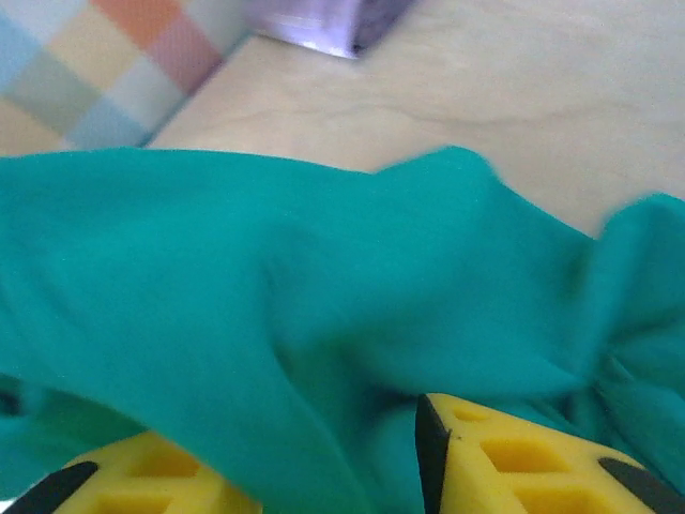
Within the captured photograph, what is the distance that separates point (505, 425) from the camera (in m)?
0.073

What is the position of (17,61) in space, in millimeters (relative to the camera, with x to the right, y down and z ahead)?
(-414, -255, 540)

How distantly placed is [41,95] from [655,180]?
0.707m

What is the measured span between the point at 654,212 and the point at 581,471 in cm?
23.5

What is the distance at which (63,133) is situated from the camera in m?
0.612

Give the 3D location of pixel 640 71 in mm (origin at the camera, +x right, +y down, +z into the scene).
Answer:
(231, -143, 318)

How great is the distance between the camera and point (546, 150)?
325mm

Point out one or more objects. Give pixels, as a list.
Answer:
- t-shirt (321,269)

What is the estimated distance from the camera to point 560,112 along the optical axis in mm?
334

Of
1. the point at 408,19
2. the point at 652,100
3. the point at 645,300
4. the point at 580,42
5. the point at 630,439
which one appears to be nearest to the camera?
the point at 630,439

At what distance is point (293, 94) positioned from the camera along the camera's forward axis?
516mm

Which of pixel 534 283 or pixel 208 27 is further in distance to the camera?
pixel 208 27

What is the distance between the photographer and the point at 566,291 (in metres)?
0.246

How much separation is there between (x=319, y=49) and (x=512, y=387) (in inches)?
17.85

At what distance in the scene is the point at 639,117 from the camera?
30.2cm

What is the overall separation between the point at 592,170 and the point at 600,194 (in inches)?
0.83

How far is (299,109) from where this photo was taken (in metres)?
0.498

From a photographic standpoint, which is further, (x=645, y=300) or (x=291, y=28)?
(x=291, y=28)
